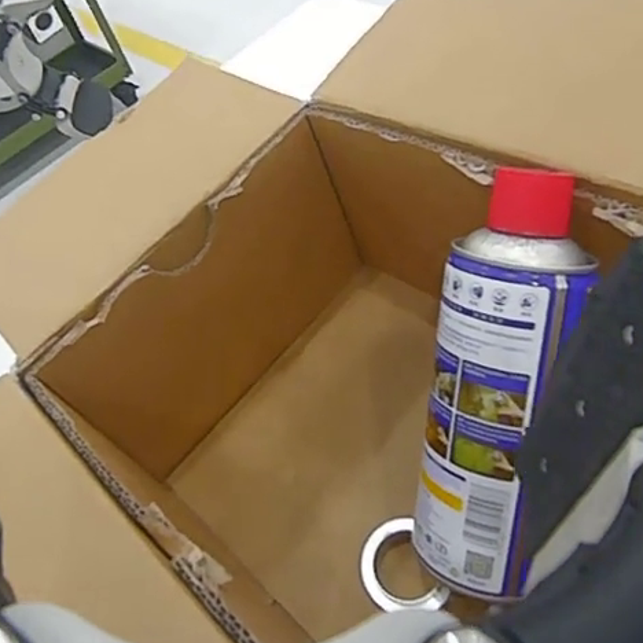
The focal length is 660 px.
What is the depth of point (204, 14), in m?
2.460
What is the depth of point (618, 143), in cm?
28.2
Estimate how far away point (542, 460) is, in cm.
8.9
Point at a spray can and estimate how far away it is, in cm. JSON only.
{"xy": [493, 405], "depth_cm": 28.1}
